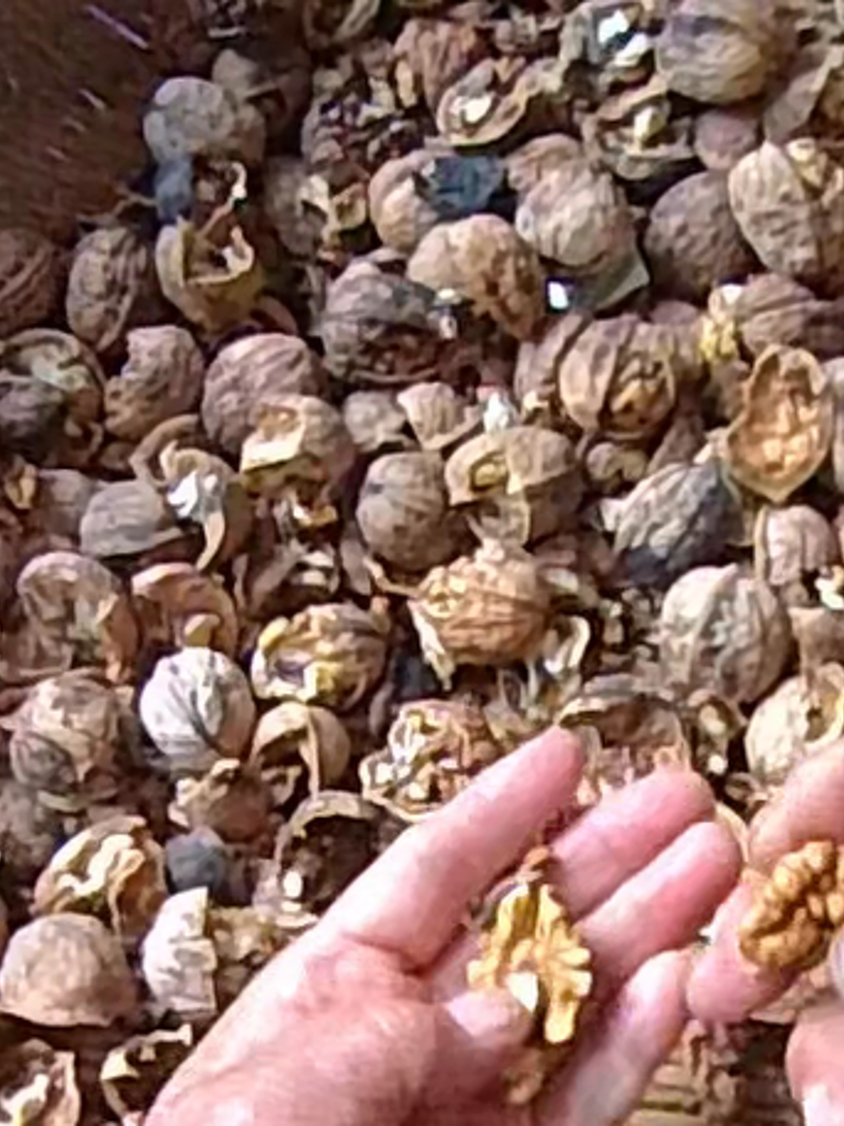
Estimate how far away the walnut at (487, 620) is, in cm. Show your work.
Endpoints: (417, 633), (547, 584)
Real size ≈ 3.6 cm
Size in pixels = √((547 − 417)² + (633 − 584)²) = 139 px
Focal length ≈ 1440 px
Distance from the camera = focal length × real size ÷ size in pixels = 1440 × 3.6 ÷ 139 = 37.3 cm
